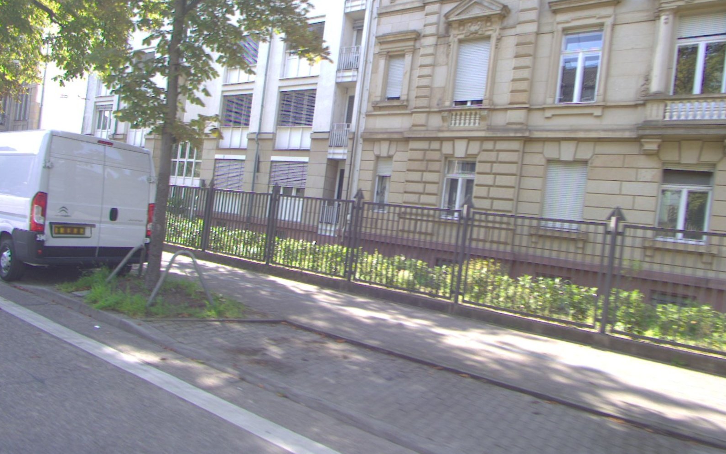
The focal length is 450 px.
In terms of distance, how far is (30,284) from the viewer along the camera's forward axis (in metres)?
7.52

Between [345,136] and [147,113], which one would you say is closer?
[147,113]

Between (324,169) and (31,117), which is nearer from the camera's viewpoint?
(324,169)

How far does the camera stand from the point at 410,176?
15.8m

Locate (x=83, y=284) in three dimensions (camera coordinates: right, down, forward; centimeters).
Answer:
(-447, 89, 726)

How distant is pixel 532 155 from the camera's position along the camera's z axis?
1375cm

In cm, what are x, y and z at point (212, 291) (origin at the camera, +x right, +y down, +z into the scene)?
(-260, 107, 784)

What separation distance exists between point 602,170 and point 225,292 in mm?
10624

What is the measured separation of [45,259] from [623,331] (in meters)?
10.3

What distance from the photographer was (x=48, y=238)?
7.27 metres

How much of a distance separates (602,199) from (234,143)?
52.0ft

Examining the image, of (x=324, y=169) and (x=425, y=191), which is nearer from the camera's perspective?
(x=425, y=191)

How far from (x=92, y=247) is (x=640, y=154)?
1321 centimetres

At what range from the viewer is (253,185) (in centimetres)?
2010

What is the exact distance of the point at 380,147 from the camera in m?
16.7

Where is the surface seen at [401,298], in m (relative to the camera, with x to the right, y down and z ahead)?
(0.79, 1.39, 9.09)

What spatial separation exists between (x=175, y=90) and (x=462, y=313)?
6136 mm

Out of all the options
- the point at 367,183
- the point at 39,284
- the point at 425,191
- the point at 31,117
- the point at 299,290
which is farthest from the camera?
the point at 31,117

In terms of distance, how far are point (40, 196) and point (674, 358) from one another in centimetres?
989

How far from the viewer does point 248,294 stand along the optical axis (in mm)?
8376

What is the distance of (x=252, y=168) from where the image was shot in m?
20.3

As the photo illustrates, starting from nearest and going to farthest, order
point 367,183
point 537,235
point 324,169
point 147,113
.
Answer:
point 147,113 < point 537,235 < point 367,183 < point 324,169

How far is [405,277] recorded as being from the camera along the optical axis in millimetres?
9744
